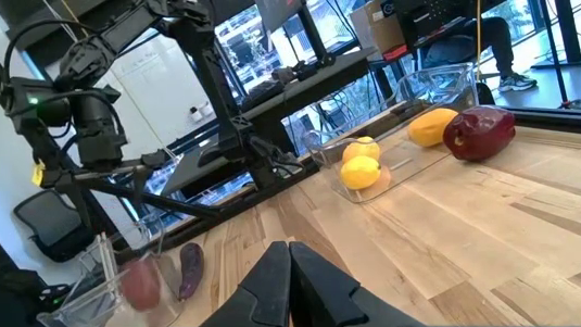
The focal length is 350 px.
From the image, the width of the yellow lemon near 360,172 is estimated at 6.1 centimetres.
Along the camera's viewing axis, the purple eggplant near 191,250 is 63.6 centimetres out.
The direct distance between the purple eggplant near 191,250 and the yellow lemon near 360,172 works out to 32.2 centimetres.
